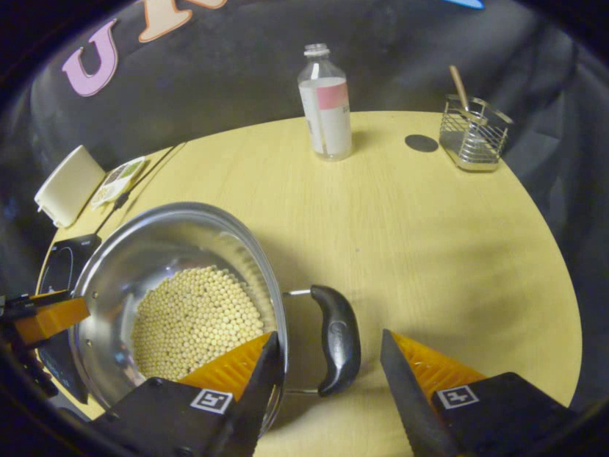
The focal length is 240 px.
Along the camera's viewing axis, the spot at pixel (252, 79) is 38.0 cm out.
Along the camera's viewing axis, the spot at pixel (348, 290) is 20.9 cm out.
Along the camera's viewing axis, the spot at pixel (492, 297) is 16.6 cm out.
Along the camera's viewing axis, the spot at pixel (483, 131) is 22.0 cm out.
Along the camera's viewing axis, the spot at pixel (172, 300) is 23.9 cm out.
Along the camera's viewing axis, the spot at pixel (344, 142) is 30.9 cm out.
